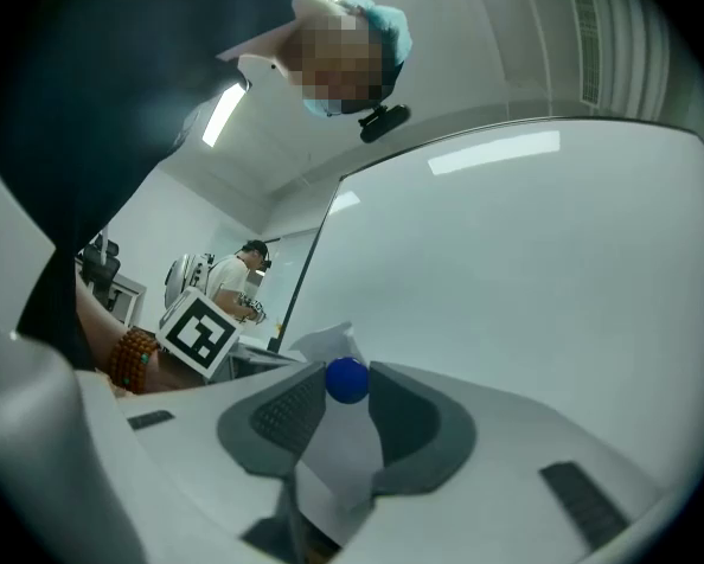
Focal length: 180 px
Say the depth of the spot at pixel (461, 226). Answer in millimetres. 239
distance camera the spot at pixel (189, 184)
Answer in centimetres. 200
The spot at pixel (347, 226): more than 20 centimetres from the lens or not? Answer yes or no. Yes
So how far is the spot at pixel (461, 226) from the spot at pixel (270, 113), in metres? 2.70
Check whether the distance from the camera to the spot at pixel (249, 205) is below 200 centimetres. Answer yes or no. No
